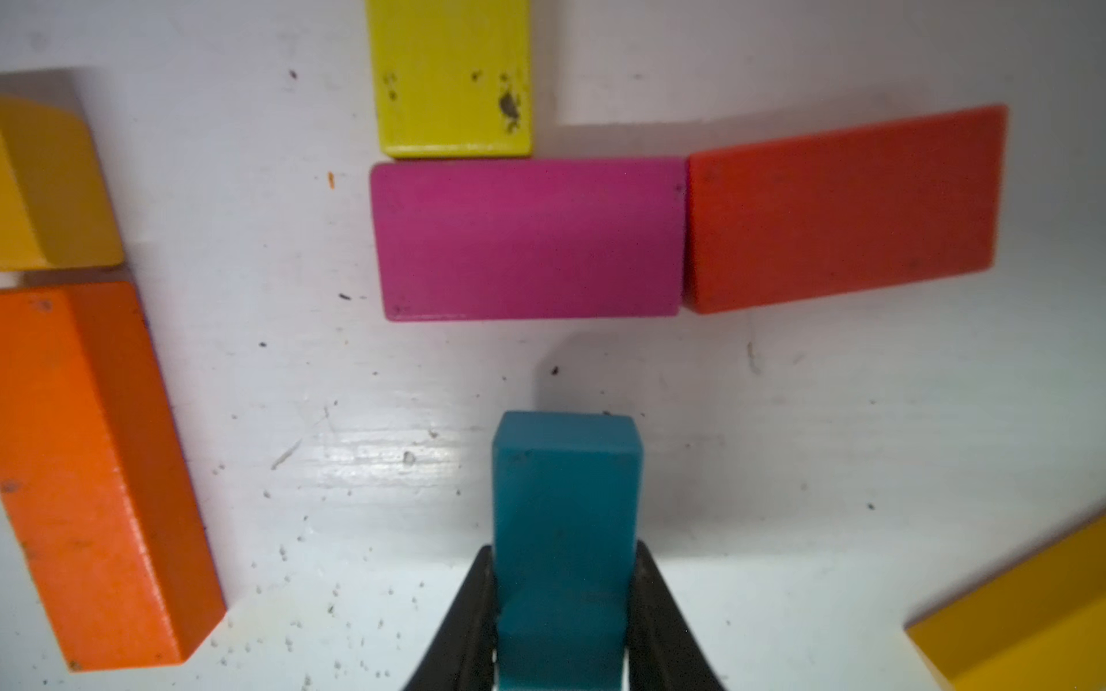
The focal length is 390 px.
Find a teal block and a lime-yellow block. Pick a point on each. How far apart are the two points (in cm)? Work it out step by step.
Teal block: at (566, 462), depth: about 7.5 cm
Lime-yellow block: at (451, 49), depth: about 6.8 cm
Gap across the image: about 7.3 cm
Depth gap = 7.5 - 6.8 = 0.7 cm
Distance = sqrt(gap across the image^2 + depth gap^2) = sqrt(7.3^2 + 0.7^2) = 7.3 cm
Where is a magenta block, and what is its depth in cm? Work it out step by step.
Location: (501, 238)
Edges: (376, 241), (684, 236)
Span in pixels = sqrt((684 - 376)^2 + (241 - 236)^2) = 308 px
Real span: about 5.9 cm
Depth = focal length * real span / span in pixels = 390 * 5.9 / 308 = 7.5 cm
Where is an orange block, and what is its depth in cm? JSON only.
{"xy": [94, 473], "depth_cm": 8.3}
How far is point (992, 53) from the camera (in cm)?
8.0
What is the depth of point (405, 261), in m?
0.074
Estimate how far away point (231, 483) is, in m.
0.099
